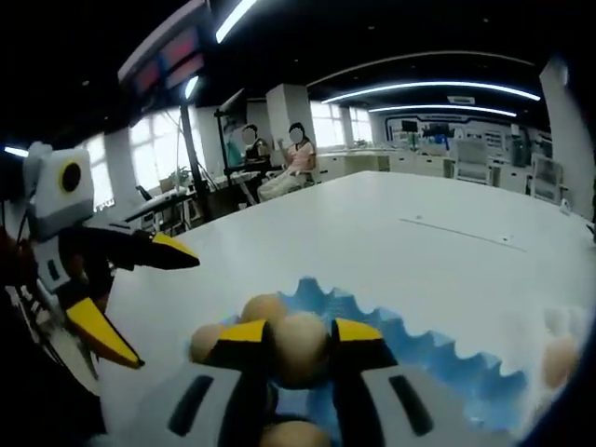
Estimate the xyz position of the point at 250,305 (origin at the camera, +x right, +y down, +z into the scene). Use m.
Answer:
(-0.040, 0.061, 0.146)

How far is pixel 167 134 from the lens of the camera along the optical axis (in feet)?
9.968

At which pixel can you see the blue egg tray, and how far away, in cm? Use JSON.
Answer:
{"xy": [438, 363], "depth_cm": 8.6}

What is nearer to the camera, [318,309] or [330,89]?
[318,309]

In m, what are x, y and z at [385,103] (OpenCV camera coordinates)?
(2.743, -4.098, 4.943)

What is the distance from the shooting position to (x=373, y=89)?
149.46 inches

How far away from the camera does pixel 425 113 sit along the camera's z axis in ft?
15.270

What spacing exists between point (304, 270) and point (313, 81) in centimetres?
472.1

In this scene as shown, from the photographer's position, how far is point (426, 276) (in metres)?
0.205

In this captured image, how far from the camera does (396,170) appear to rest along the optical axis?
7.447ft

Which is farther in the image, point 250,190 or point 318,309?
point 250,190

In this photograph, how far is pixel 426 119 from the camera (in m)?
4.726

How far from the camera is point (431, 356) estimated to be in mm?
91

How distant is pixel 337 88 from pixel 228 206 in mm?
4525

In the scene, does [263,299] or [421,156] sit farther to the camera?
[421,156]

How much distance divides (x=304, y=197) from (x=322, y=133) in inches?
209.09

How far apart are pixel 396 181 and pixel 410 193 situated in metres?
0.198

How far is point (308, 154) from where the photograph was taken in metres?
2.185
